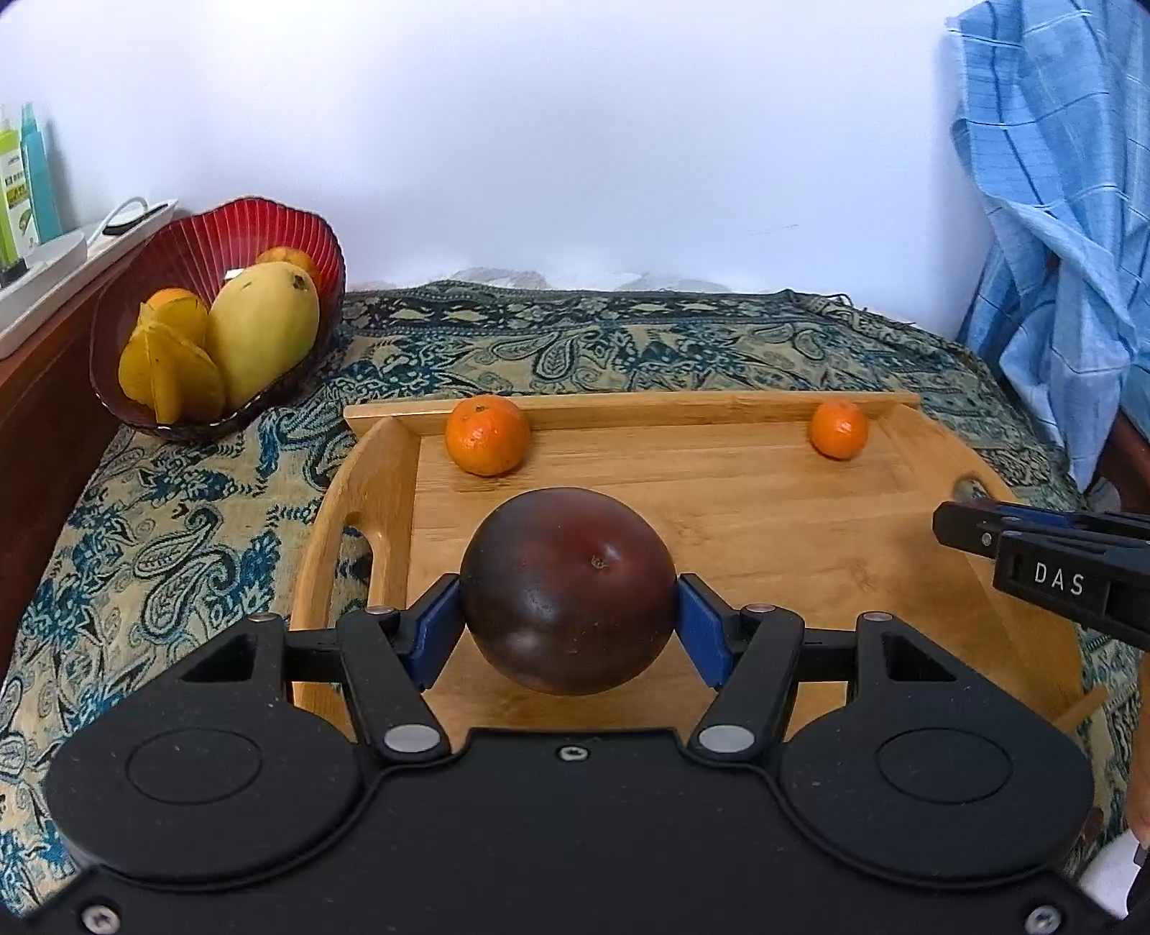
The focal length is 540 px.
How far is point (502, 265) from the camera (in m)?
0.54
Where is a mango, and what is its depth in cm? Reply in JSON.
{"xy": [265, 316], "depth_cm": 28.3}
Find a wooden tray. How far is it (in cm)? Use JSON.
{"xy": [780, 523], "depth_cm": 25.8}
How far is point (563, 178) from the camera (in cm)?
48.9
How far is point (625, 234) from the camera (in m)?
0.53
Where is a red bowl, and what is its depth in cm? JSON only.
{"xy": [193, 251], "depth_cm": 35.5}
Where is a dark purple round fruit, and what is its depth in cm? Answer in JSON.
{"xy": [568, 589], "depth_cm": 12.5}
